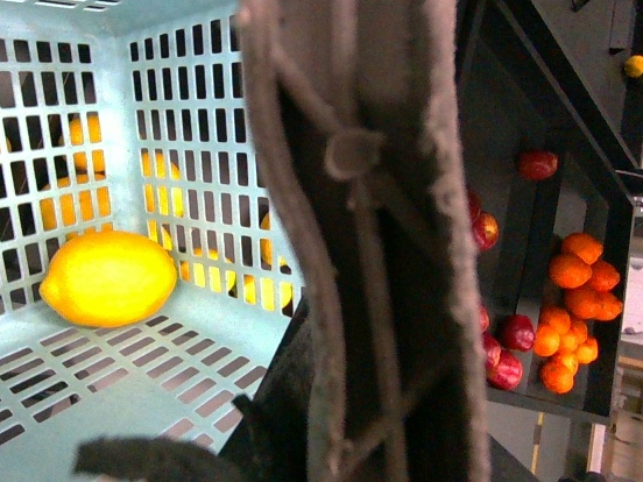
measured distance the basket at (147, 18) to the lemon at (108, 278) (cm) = 17
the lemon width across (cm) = 8
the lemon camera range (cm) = 29
